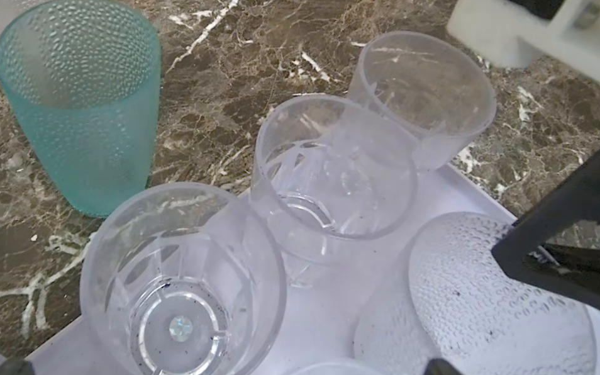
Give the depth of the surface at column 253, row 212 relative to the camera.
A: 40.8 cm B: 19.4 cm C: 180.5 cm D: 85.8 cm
B: 19.4 cm
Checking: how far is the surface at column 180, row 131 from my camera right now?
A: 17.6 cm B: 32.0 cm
B: 32.0 cm
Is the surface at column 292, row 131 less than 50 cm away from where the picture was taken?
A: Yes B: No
A: Yes
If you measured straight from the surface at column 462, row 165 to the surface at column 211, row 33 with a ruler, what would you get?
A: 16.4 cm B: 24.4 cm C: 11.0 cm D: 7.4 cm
B: 24.4 cm
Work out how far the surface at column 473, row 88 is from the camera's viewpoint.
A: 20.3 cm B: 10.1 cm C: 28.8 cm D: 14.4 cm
C: 28.8 cm
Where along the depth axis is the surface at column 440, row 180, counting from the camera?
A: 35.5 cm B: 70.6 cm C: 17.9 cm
A: 35.5 cm
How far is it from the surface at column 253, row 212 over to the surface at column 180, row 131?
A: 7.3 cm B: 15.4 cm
B: 15.4 cm
